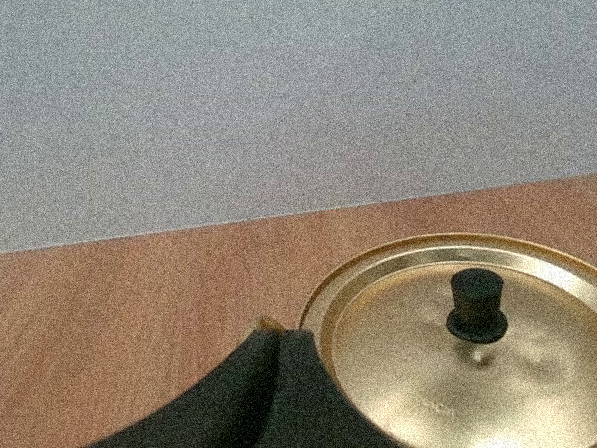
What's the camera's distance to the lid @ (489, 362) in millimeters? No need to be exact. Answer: Roughly 199 mm.
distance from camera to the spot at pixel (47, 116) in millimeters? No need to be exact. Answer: The camera is 437 mm from the spot at pixel (47, 116).
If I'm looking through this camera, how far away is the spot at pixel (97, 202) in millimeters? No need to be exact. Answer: The spot at pixel (97, 202) sits about 481 mm away.
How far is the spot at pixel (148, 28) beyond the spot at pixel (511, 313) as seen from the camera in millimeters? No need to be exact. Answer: by 185 mm
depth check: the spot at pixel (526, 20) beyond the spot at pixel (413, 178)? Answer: No.
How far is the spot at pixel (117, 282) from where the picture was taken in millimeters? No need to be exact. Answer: Maybe 426 mm.
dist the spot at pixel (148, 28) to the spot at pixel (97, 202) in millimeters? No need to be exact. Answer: They're about 172 mm apart.
